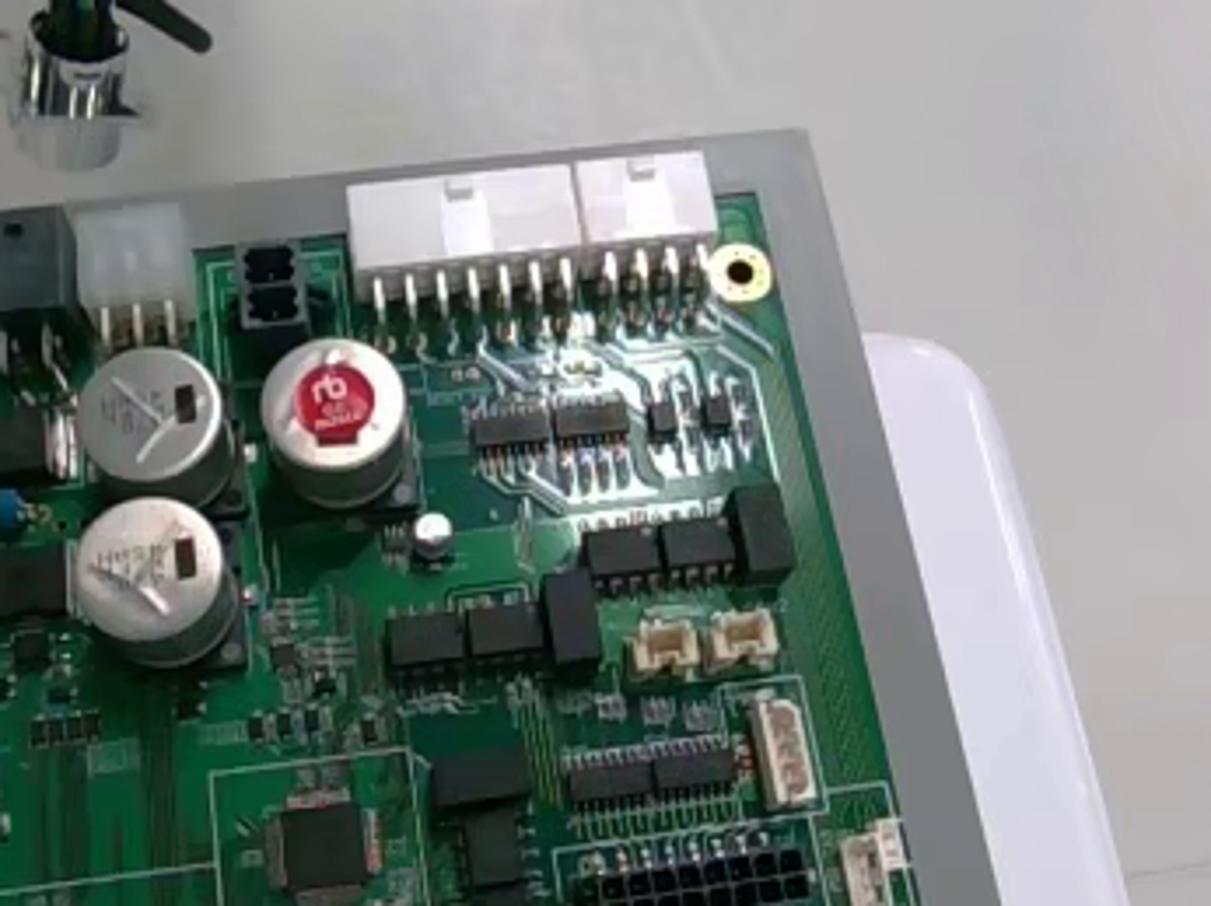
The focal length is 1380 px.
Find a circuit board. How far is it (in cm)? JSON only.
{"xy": [558, 855], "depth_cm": 16.8}
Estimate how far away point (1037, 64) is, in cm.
40.0
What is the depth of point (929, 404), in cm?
23.3
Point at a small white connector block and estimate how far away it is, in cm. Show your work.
Position in the image: (127, 271)
Edges: (77, 277), (195, 266)
Apparent size = √((195 − 77)² + (277 − 266)²) = 119 px
Actual size ≈ 1.5 cm
Distance = focal length × actual size / apparent size = 1380 × 1.5 / 119 = 17.4 cm
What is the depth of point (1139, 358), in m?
0.369
